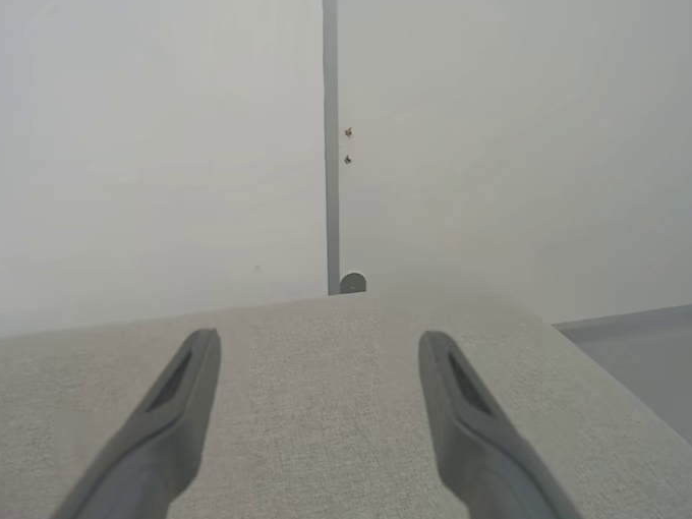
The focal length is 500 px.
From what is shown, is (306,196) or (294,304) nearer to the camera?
(294,304)

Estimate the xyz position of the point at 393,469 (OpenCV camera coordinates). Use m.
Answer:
(0.029, 0.129, 0.314)

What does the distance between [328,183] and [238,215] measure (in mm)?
125

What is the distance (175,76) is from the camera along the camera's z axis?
55.2 cm

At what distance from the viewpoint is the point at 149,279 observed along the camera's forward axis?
64.7 cm

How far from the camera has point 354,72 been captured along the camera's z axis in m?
0.65

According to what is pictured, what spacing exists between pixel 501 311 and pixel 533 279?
0.41 metres

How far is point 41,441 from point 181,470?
30.3cm

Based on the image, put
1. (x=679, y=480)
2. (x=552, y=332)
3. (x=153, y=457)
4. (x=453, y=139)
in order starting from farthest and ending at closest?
1. (x=453, y=139)
2. (x=552, y=332)
3. (x=679, y=480)
4. (x=153, y=457)

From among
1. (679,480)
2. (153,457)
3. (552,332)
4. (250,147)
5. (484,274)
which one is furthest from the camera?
(484,274)

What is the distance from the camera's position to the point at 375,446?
1.082 ft

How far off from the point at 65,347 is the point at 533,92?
2.205 feet

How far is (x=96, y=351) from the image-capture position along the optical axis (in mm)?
422

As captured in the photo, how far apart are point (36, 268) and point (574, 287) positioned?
2.780ft

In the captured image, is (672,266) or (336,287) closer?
(336,287)

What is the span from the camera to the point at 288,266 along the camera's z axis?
2.284 ft

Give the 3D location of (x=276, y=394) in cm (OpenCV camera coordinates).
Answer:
(-5.1, 9.9, 37.0)

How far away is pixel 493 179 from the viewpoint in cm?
78.0

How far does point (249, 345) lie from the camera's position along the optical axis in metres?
0.43

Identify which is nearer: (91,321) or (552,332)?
(552,332)

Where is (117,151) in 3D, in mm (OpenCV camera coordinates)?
(-264, -125, 568)

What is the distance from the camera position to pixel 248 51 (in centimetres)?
56.3

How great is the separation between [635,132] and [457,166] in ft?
0.97
